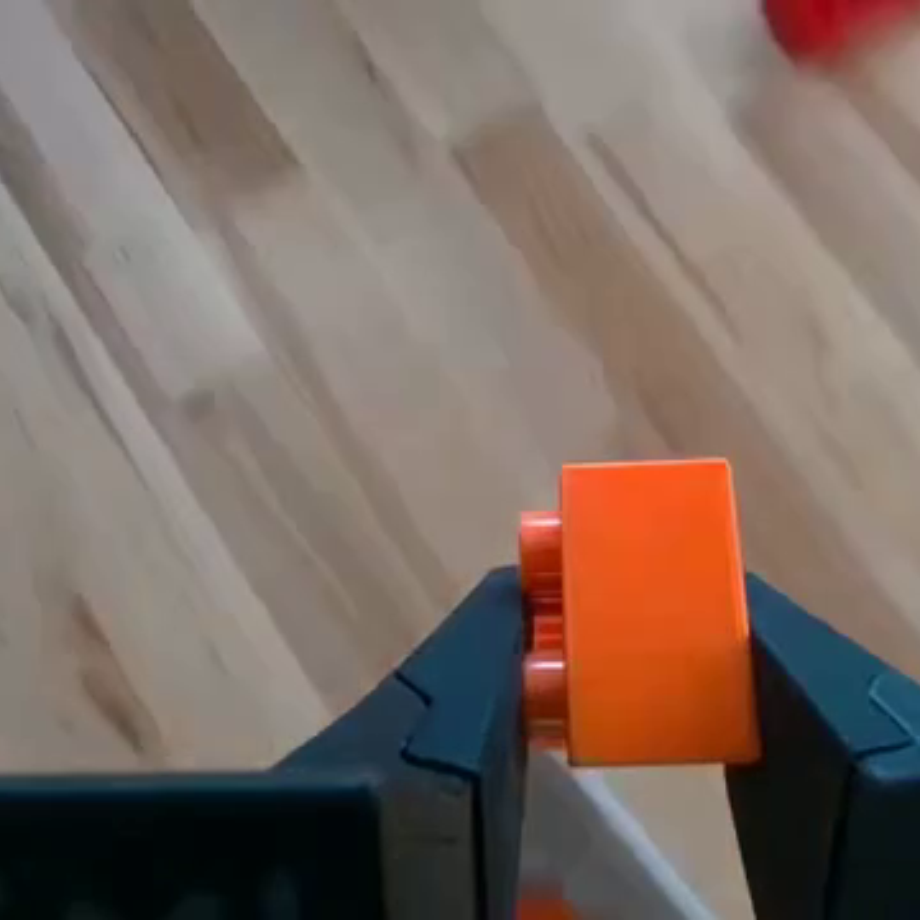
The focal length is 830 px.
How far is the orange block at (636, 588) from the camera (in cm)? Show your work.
Physical size ≈ 3.2 cm
Endpoints: (632, 464), (644, 765)
Size in the image = √((644 − 632)² + (765 − 464)²) = 301 px
Distance = focal length × physical size / size in the image = 830 × 3.2 / 301 = 8.8 cm
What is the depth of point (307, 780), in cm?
3.6
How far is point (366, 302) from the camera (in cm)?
28.0
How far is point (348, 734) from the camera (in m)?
0.064
